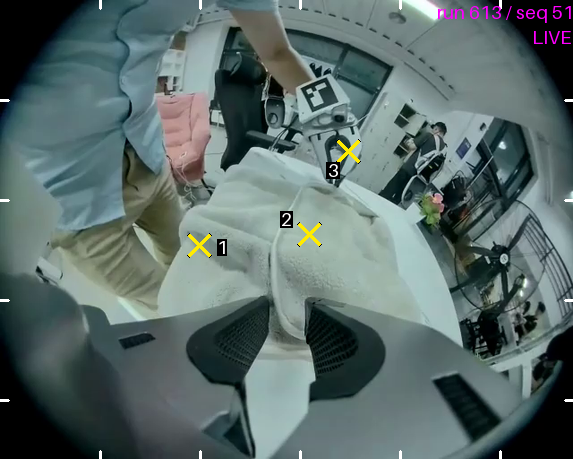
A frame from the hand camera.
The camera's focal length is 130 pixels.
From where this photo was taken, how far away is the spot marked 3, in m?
Looks like 0.21 m.

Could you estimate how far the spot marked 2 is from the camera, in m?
I'd say 0.18 m.

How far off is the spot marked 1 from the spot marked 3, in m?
About 0.28 m apart.

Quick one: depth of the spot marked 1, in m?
I'd say 0.15 m.

